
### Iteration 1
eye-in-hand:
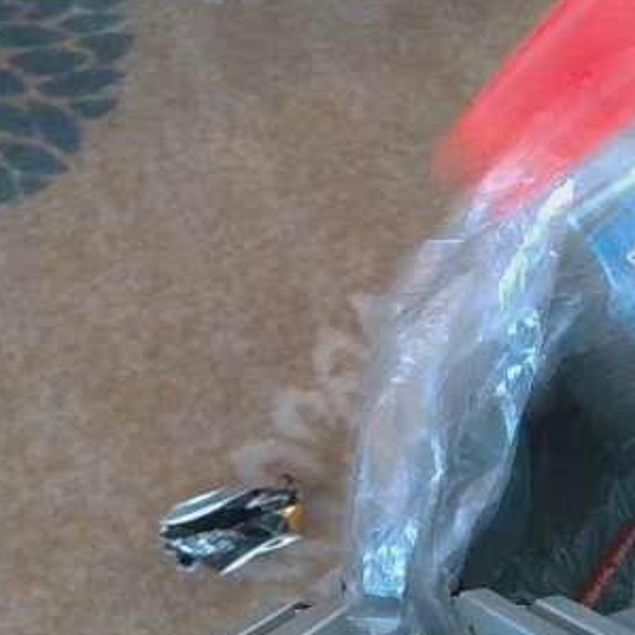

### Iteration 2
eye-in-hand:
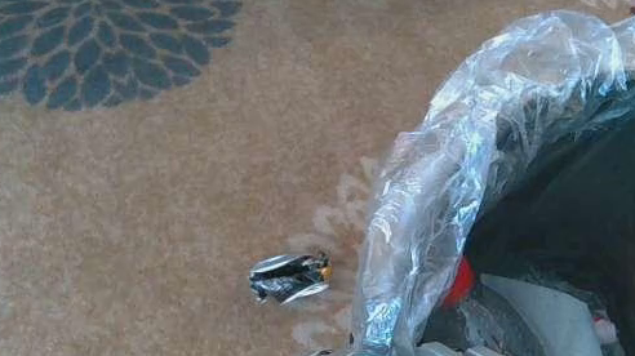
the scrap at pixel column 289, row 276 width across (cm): 4
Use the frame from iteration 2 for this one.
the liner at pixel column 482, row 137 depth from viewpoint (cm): 17
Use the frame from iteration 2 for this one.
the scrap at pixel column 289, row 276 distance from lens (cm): 48
